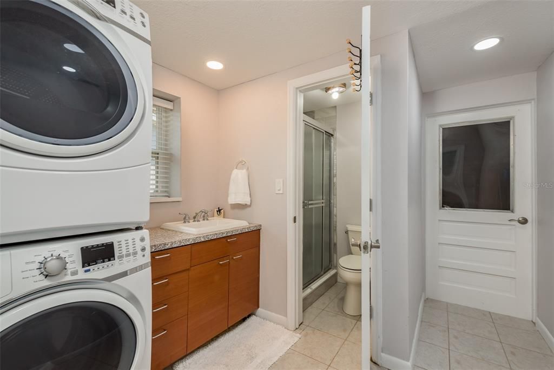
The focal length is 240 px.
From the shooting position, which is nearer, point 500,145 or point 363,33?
point 363,33

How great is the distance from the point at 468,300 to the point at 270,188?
7.69 ft

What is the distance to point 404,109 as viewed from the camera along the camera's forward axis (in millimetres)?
1593

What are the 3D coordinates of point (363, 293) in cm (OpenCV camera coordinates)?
(44, 56, 125)

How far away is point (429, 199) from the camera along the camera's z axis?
2.69m

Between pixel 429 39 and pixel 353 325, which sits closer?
pixel 429 39

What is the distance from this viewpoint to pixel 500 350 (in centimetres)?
182

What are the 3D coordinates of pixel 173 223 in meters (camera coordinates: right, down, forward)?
(-0.91, 0.34, 2.14)

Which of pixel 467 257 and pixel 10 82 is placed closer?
pixel 10 82

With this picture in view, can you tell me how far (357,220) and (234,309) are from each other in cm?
178

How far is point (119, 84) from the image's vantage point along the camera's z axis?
2.95 ft

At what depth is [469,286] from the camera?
250 centimetres

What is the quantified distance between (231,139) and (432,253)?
8.19ft

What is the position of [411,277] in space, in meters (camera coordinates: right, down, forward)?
(0.94, 0.65, 1.70)

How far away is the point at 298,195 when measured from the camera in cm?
213

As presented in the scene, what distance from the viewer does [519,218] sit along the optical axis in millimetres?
2281

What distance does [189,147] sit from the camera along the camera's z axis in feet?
7.61

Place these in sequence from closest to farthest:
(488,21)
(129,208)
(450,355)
(129,208), (488,21), (450,355)

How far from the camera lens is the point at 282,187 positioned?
2.15 metres

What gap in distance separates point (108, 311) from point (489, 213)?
123 inches

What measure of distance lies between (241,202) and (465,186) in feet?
7.58

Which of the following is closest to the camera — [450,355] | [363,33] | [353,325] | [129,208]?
[129,208]

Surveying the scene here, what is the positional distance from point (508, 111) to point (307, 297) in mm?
2647
